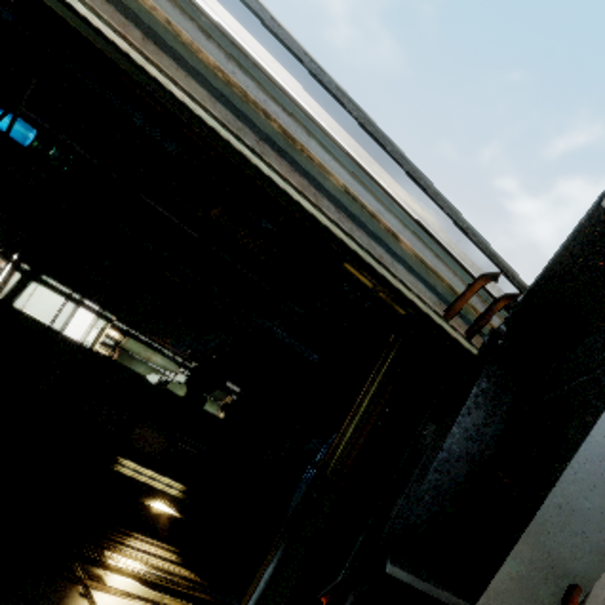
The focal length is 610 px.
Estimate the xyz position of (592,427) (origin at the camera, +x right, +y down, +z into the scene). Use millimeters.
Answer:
(455, 196, 1035)

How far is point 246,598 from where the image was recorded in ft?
7.18

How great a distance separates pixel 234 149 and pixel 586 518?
1097mm

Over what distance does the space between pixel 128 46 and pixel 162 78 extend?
10 cm

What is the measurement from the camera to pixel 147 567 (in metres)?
7.80

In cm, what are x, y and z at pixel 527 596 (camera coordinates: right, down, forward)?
(40, 53, 117)

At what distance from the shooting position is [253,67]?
206 cm

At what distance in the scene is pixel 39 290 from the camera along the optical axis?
9058 millimetres

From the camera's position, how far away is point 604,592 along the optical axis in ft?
9.76

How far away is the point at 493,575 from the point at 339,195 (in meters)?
1.27

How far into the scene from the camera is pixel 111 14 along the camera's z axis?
145cm

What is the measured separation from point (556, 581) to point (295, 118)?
1.58 metres

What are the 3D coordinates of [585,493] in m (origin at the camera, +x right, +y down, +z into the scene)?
(0.45, 0.31, 1.07)

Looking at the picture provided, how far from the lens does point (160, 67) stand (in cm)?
151

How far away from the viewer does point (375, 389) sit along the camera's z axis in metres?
2.25

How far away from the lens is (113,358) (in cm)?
993

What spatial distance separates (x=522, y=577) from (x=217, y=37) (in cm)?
170
